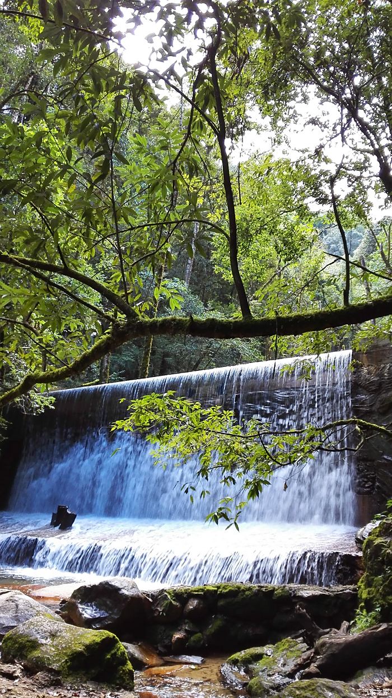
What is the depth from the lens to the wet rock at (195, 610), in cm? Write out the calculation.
Edges: (195, 597), (195, 621)
Real size across the line of sight ~ 28.2 cm
Size in pixels = 621 - 597 = 24 px
Focal length ~ 510 px
Depth = focal length * real size / size in pixels = 510 * 28.2 / 24 = 599.2 cm
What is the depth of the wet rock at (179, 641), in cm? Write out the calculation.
Edges: (178, 631), (178, 653)
Real size across the line of sight ~ 24.6 cm
Size in pixels = 653 - 631 = 22 px
Depth = focal length * real size / size in pixels = 510 * 24.6 / 22 = 570.3 cm
